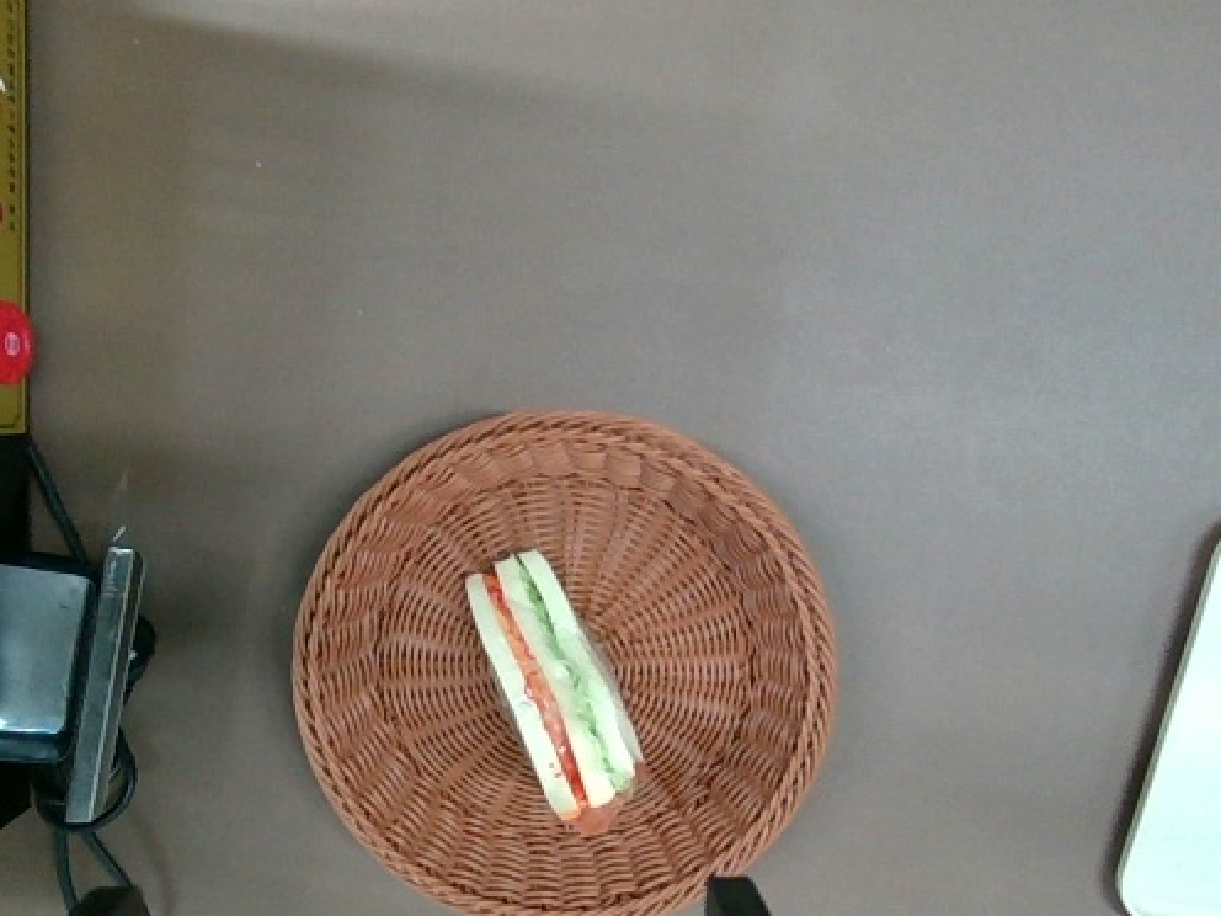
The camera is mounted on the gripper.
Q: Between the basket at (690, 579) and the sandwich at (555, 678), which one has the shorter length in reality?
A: sandwich
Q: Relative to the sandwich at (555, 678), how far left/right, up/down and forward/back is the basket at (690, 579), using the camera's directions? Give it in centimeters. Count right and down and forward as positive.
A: [7.7, -4.9, 6.4]
